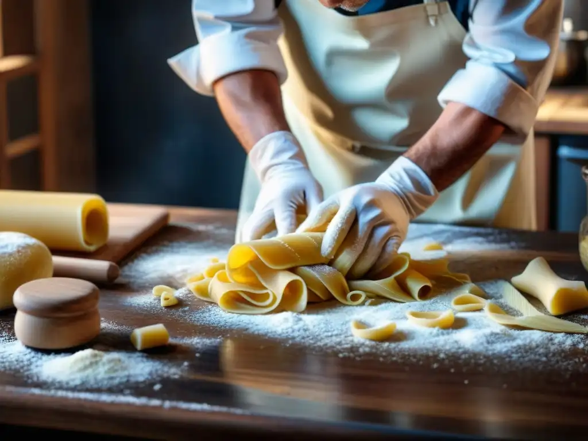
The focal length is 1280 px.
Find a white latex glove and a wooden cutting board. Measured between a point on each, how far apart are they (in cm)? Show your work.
White latex glove: at (371, 219), depth ≈ 154.5 cm
Wooden cutting board: at (126, 230), depth ≈ 175.2 cm
Gap across the image ≈ 32.3 cm
Depth gap = 175.2 − 154.5 = 20.7 cm
Straight-line distance = √(gap across the image² + depth gap²) = √(32.3² + 20.7²) = 38.4 cm
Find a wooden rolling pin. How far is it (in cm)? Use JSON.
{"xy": [86, 269], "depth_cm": 155.7}
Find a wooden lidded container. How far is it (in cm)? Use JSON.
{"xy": [56, 313], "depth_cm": 132.2}
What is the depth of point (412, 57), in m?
1.804
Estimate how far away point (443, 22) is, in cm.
176.9
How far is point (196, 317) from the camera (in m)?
1.443
